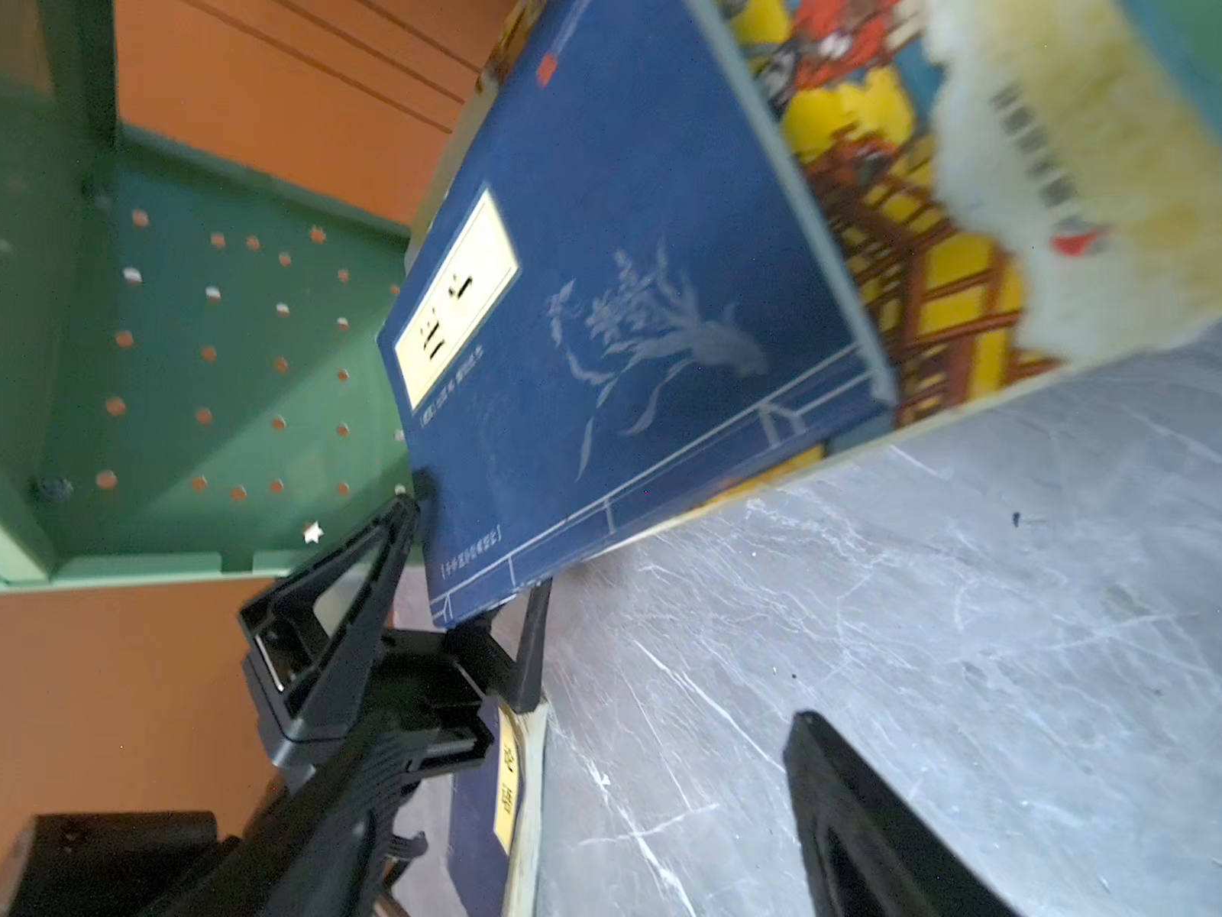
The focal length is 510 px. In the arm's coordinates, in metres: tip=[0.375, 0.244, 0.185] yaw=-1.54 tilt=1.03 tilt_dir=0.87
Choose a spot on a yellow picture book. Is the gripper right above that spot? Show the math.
Yellow picture book: at (945, 260)
Where the gripper would land: (938, 633)
Offset right in the picture ≈ 0.050 m
Offset up in the picture ≈ 0.079 m
Picture right, in the arm's axes = (cos(yaw), sin(yaw)) = (cos(-1.54), sin(-1.54)) = (0.031, -1.000)
Picture up, in the arm's axes = (-sin(yaw), cos(yaw)) = (1.000, 0.031)
Move = offset right · picture right + offset up · picture up = 0.050 · (0.031, -1.000) + 0.079 · (1.000, 0.031) = (0.081, -0.048) m
New position = tip + move = (0.375, 0.244) + (0.081, -0.048) = (0.456, 0.196) m
Length of the move = √(0.081² + (-0.048)²) = 0.094 m
Lined up (within 0.02 m)? 0.094 ≥ 0.02, so no
